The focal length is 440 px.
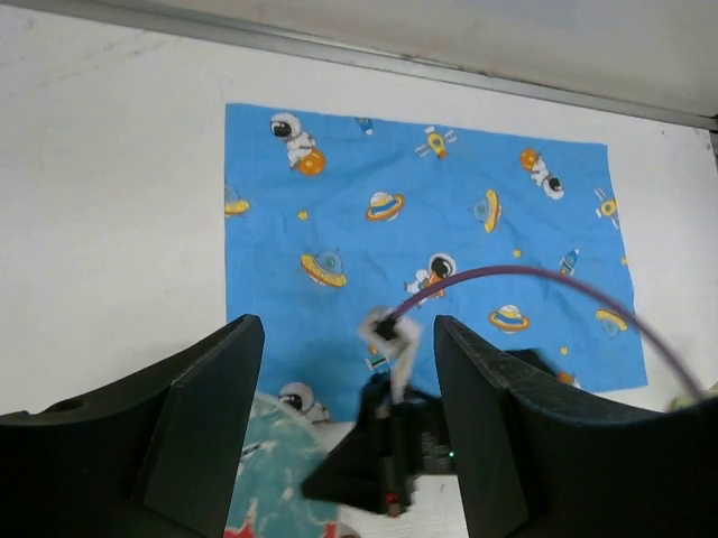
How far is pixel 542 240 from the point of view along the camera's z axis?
592 mm

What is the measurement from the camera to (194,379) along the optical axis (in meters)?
0.093

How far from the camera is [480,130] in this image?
0.602 meters

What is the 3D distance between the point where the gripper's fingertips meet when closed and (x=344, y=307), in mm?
342

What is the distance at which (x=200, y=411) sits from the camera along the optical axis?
0.317 ft

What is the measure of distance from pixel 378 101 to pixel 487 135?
16.0cm

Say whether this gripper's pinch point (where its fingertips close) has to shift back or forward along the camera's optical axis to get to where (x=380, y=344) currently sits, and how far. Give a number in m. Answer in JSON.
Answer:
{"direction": "forward", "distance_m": 0.201}

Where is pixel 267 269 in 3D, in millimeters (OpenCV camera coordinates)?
(-102, -6, 474)

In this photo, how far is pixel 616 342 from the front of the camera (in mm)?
598

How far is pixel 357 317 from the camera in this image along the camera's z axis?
0.493 m

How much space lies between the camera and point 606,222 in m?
0.636

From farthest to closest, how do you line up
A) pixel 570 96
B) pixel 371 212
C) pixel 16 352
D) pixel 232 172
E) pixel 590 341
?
1. pixel 570 96
2. pixel 590 341
3. pixel 371 212
4. pixel 232 172
5. pixel 16 352

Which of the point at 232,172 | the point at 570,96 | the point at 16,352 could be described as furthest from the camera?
the point at 570,96

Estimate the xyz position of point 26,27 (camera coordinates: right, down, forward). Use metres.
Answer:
(-0.348, -0.257, 0.452)

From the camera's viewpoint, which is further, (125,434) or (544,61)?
(544,61)

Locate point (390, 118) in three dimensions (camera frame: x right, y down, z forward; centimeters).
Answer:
(3.7, -20.1, 56.1)

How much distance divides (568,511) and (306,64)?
1.877 feet

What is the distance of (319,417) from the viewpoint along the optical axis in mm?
459

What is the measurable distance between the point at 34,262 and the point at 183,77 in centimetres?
25.0

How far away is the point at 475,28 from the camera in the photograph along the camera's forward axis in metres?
0.556

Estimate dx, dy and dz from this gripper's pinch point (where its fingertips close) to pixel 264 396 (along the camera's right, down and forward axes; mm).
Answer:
(-92, 105, 290)

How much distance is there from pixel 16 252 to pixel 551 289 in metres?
0.603

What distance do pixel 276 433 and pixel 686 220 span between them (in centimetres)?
69.9

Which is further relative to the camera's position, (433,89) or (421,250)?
(433,89)

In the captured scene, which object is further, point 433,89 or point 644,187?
point 644,187

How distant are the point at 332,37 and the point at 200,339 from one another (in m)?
0.406

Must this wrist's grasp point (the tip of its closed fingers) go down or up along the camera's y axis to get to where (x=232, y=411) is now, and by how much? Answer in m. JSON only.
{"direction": "down", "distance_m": 0.021}
